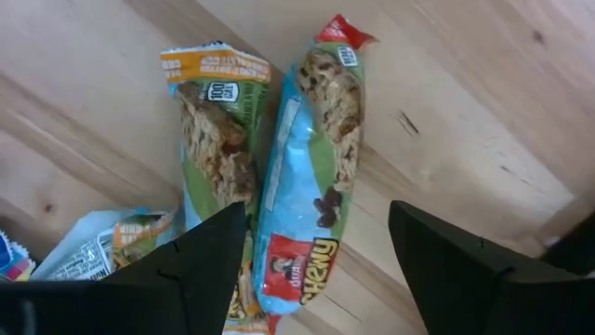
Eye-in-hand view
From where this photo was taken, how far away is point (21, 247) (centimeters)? 14.3 cm
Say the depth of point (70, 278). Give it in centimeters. 13.7 cm
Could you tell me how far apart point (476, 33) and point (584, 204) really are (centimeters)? 9.9 cm
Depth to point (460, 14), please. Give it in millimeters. 120 mm
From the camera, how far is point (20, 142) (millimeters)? 138 mm
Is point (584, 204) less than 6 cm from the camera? no
